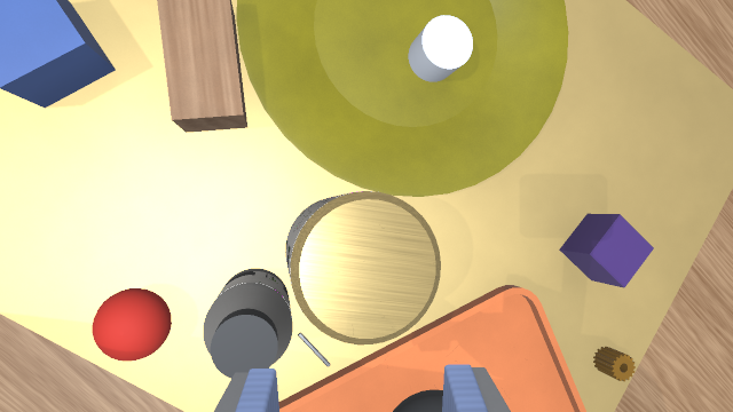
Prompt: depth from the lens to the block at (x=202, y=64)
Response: about 26.6cm

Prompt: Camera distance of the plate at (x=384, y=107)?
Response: about 32.8cm

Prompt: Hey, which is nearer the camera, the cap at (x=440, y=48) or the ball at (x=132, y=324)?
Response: the ball

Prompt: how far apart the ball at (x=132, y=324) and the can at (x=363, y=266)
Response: about 14.3cm

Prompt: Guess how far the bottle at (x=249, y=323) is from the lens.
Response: about 21.1cm

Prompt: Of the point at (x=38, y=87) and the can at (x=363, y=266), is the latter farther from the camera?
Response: no

